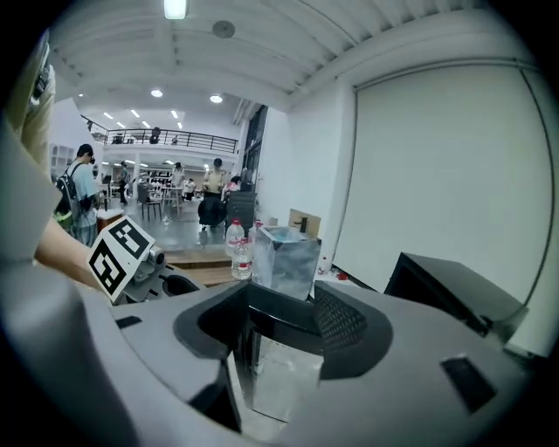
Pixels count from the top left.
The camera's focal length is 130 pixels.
closer: the spot at pixel 280,195 or the spot at pixel 252,104 ... The spot at pixel 280,195
closer: the spot at pixel 300,262 or the spot at pixel 265,216 ... The spot at pixel 300,262
closer: the spot at pixel 223,207 or the spot at pixel 341,112 ... The spot at pixel 341,112
the spot at pixel 233,202 distance from viewpoint ... 7.3 ft
